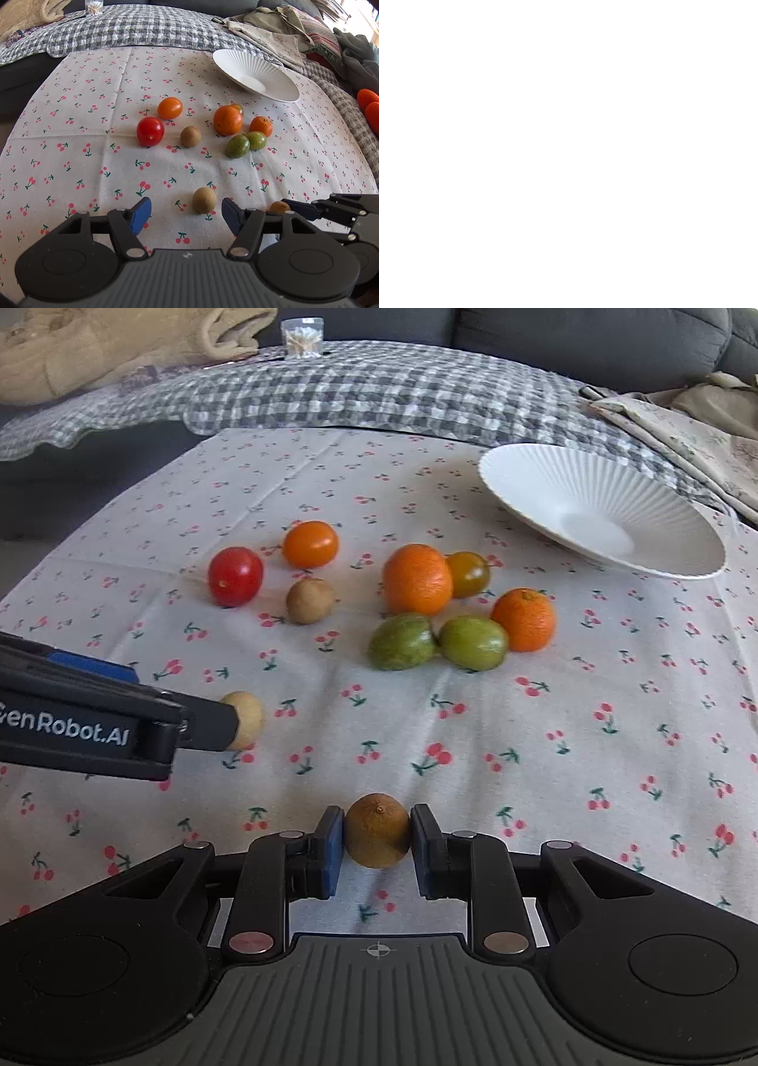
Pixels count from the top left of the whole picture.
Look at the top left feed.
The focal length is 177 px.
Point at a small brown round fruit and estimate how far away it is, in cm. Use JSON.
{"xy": [205, 200], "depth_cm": 17.6}
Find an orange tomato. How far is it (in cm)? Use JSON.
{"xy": [169, 108], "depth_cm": 24.0}
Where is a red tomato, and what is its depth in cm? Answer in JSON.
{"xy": [150, 131], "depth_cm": 20.2}
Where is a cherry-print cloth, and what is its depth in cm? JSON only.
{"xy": [95, 142], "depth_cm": 20.8}
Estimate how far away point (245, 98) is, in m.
0.327
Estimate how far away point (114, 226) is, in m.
0.077
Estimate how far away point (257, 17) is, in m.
0.589
